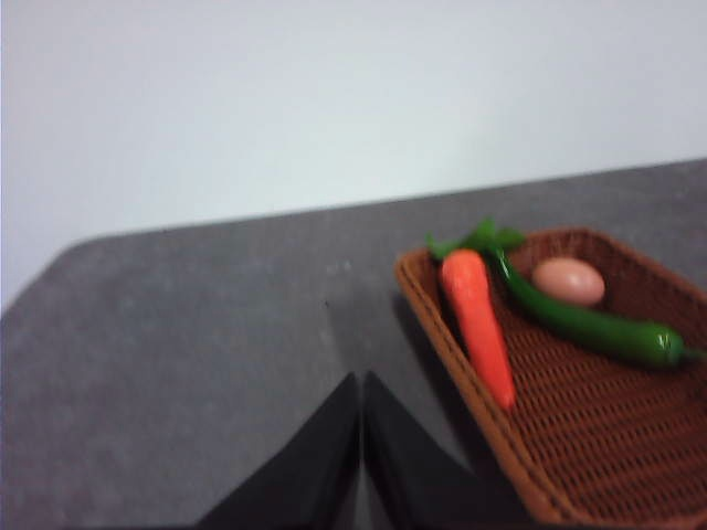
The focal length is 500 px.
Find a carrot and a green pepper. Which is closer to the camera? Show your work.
Carrot: pixel (462, 273), depth ≈ 40.7 cm
Green pepper: pixel (649, 345), depth ≈ 34.2 cm
Comparison: 34.2 < 40.7
Closer to the camera: green pepper
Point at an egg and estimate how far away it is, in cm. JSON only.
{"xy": [570, 281], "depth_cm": 42.2}
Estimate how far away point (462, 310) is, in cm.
38.1
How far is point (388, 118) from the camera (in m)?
0.72
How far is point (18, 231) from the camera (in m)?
0.71
